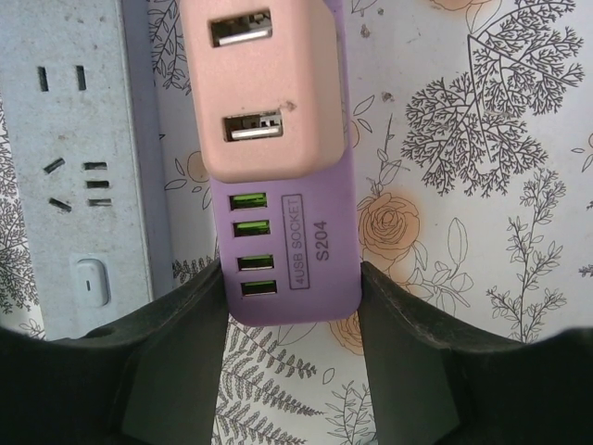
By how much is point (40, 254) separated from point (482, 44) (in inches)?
7.24

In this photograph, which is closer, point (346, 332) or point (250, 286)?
point (250, 286)

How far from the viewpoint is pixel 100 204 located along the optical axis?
0.416 feet

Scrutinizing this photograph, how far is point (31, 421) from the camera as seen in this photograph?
1.65 inches

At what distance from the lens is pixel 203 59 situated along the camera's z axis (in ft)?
0.23

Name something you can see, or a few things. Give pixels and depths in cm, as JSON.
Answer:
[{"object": "pink plug", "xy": [267, 91], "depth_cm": 6.9}, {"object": "socket", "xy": [298, 252], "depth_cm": 12.5}]

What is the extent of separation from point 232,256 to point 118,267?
1.69 inches

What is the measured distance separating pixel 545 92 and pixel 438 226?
0.219ft

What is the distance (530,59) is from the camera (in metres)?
0.14

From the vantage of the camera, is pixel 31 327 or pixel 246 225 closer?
pixel 246 225

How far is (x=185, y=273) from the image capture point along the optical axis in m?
0.16

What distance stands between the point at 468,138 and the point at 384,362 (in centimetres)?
9.7

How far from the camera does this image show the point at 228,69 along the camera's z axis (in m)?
0.07

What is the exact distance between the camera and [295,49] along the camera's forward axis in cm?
6.7

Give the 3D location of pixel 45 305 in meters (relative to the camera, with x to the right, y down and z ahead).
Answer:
(-0.095, 0.032, 0.135)

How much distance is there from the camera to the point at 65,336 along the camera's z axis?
0.452 ft

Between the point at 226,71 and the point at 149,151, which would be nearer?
the point at 226,71

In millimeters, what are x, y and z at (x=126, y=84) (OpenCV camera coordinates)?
(-57, -45, 119)
